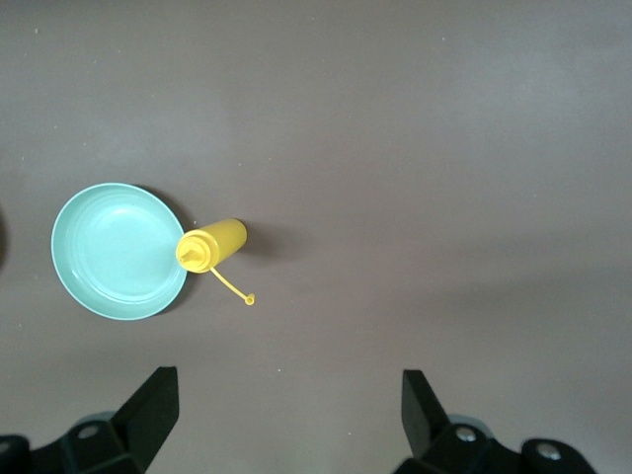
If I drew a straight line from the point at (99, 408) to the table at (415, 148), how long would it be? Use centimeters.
63.2 cm.
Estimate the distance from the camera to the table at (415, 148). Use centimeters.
51.8 cm.
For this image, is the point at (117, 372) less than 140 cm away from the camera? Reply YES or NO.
YES.
